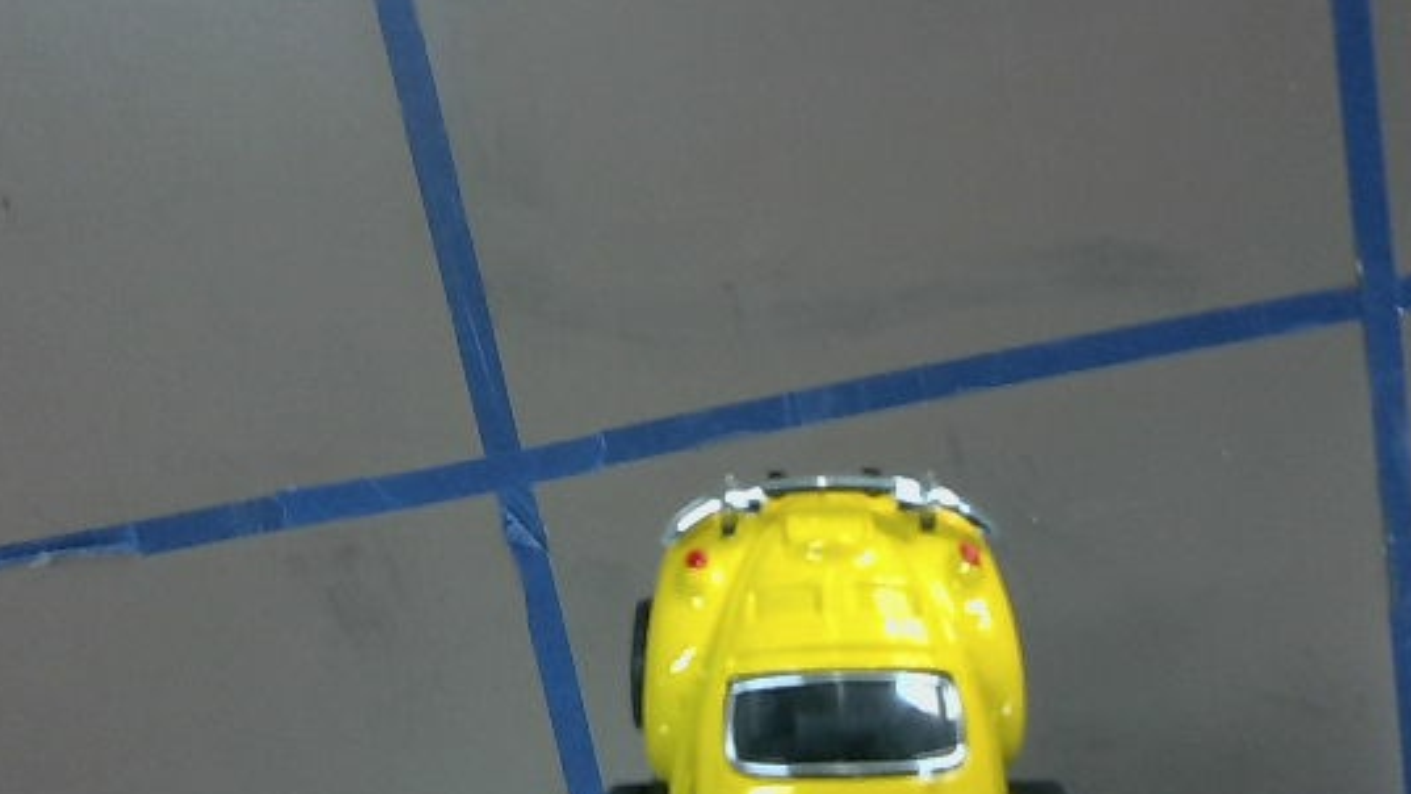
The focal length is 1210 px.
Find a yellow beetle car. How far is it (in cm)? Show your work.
Pixel: (828, 663)
Edge pixels: (650, 759), (1010, 759)
Span in the image = 1010 - 650 = 360 px
True span ≈ 4.2 cm
Distance from the camera = focal length × true span / span in the image = 1210 × 4.2 / 360 = 14.1 cm
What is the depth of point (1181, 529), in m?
0.337
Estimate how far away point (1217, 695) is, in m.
0.346
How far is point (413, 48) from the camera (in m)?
0.308
